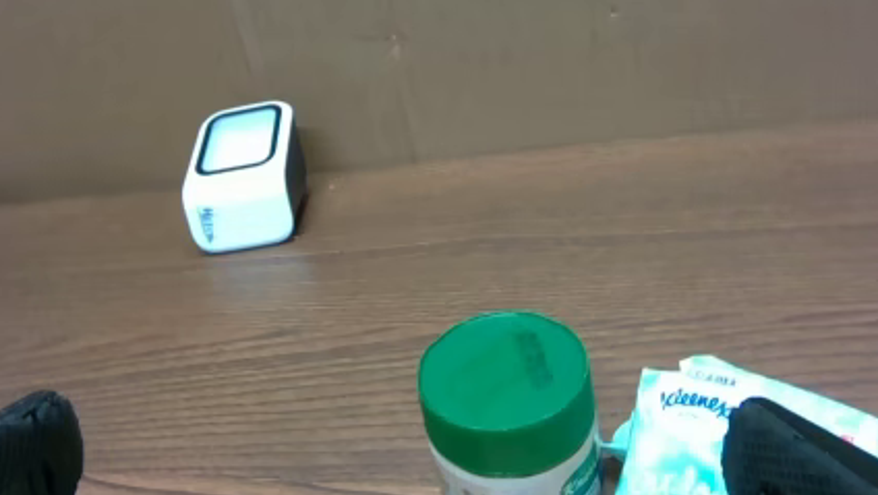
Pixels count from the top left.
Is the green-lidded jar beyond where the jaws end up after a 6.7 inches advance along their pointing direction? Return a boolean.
False
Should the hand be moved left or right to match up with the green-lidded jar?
My answer: right.
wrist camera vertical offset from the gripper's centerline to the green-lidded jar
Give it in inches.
Shift 3.8 inches down to line up.
